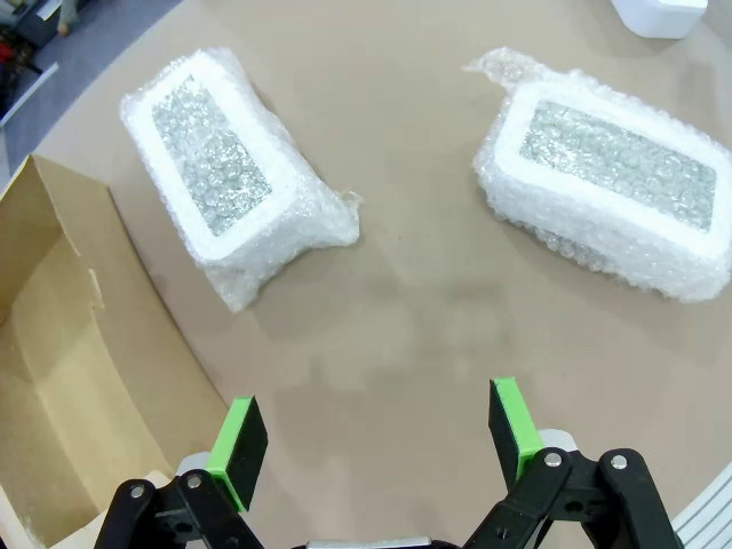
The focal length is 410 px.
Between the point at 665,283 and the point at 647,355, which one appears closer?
the point at 665,283

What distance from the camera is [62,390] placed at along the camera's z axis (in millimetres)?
283

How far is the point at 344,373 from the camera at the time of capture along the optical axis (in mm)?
249

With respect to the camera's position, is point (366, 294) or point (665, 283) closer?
point (665, 283)

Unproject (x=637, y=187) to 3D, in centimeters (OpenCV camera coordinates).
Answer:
(13.2, -4.6, 17.1)

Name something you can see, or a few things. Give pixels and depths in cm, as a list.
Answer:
- bench (412, 331): 24.5 cm

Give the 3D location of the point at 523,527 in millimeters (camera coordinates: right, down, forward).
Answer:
(33, 52, 73)

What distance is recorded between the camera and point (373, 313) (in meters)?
0.25

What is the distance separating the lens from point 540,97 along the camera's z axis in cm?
19.5

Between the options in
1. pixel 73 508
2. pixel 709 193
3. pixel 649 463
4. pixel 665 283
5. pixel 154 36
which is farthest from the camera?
pixel 154 36

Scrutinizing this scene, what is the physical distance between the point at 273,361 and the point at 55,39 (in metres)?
2.73

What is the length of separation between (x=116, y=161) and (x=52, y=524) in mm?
302

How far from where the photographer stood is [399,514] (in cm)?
23.4

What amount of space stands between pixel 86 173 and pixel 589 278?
1.332ft

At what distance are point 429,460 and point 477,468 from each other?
30 millimetres

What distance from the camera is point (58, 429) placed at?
28.0 cm

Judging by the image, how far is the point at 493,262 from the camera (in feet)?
0.79

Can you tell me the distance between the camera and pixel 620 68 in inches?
9.37
